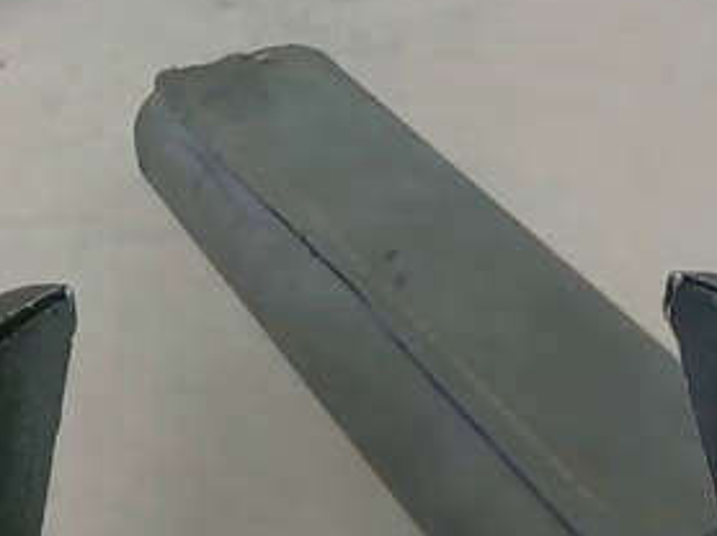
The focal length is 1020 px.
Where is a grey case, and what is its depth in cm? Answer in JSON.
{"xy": [517, 413], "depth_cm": 17.2}
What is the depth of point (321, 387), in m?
0.202
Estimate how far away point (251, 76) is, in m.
0.254
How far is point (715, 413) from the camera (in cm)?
9.4
